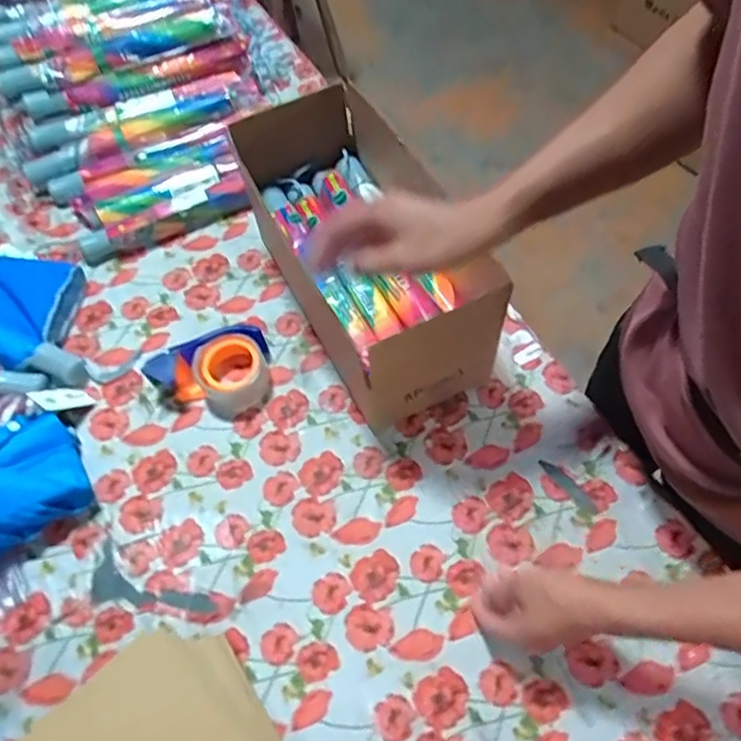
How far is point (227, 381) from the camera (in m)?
0.728
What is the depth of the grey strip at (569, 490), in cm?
68.8
